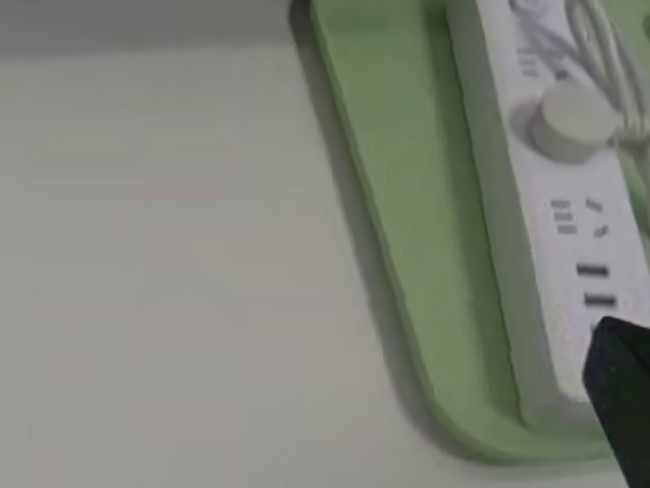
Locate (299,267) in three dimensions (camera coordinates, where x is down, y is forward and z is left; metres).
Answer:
(0.010, 0.427, 0.012)

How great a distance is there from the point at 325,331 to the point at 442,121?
5.06 inches

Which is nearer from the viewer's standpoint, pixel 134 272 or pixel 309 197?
pixel 134 272

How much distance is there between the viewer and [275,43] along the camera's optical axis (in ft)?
1.633

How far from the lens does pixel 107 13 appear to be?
48.4 cm

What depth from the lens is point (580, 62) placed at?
0.486 meters

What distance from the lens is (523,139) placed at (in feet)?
1.479

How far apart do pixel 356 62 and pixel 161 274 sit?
0.152 metres

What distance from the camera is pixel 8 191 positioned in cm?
41.3

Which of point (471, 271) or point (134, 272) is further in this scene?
point (471, 271)

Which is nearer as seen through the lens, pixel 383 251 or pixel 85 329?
pixel 85 329

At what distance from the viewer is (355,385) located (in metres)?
0.403

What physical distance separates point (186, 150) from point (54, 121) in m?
0.058

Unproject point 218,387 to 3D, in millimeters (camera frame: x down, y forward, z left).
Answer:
(54, 386, 41)

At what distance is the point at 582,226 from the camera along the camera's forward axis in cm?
43.1

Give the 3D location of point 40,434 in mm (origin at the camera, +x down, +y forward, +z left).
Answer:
(68, 356, 103)

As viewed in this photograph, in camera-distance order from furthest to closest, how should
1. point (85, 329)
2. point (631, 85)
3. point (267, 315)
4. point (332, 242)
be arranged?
point (631, 85) > point (332, 242) > point (267, 315) > point (85, 329)

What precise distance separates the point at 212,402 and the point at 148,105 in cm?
14.7

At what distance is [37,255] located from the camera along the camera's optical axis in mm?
399

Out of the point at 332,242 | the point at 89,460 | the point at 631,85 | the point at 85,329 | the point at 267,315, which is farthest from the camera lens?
the point at 631,85

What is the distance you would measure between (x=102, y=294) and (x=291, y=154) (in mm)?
112

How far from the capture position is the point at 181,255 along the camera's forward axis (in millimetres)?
417

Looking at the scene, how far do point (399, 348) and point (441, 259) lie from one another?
0.048m
